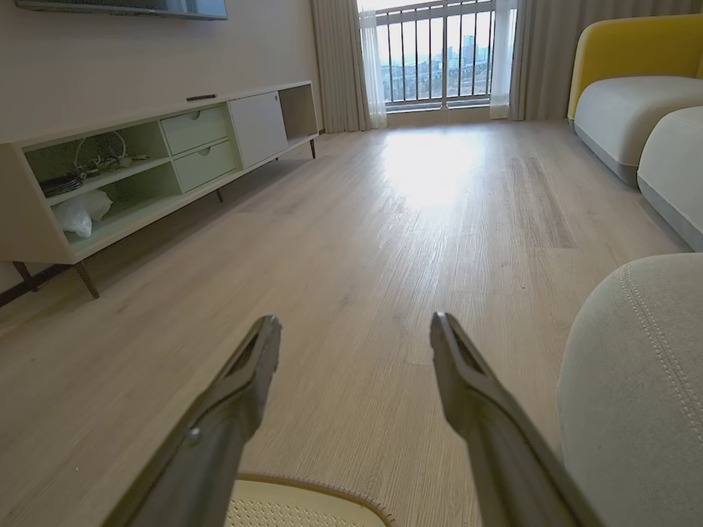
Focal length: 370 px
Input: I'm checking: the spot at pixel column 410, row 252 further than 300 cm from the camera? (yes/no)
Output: No
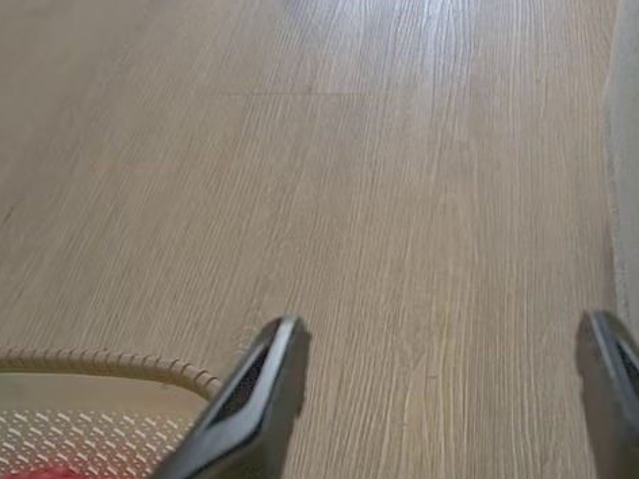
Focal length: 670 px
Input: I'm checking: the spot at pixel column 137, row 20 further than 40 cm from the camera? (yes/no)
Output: Yes
